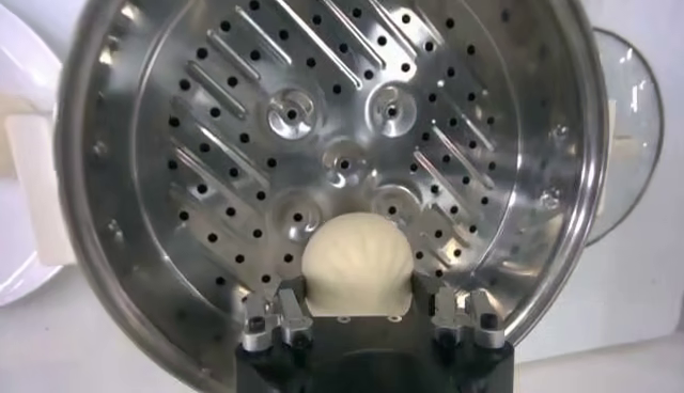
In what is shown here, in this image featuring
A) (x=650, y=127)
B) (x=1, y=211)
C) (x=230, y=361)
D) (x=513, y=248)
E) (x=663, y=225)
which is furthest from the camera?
(x=663, y=225)

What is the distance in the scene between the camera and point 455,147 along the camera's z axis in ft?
0.891

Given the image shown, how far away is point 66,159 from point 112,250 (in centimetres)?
5.2

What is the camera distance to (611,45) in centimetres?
44.0

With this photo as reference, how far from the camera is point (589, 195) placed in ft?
0.712

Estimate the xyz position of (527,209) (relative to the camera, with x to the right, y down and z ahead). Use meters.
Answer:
(0.141, 0.005, 0.271)

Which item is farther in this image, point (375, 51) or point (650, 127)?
point (650, 127)

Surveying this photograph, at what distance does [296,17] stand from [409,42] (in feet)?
0.262

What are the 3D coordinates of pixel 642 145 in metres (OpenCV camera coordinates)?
(0.403, -0.078, 0.471)

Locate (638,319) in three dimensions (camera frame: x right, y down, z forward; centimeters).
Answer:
(45.6, 18.1, 54.0)

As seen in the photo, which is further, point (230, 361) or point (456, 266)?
point (456, 266)

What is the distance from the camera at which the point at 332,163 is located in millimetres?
251

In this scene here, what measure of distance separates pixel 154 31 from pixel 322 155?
125 millimetres

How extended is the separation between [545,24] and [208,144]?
0.223 meters

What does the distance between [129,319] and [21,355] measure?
32.4 centimetres

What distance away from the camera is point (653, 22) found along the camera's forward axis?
444mm

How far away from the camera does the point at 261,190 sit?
0.247 m

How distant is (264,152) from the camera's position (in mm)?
242

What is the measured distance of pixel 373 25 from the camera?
24.0 centimetres

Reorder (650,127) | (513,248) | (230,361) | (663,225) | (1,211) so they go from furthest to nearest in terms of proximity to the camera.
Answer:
(663,225) > (650,127) > (1,211) > (513,248) > (230,361)

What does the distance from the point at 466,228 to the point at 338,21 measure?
0.601 ft

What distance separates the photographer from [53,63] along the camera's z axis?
1.022 ft

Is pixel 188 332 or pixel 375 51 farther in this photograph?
pixel 375 51
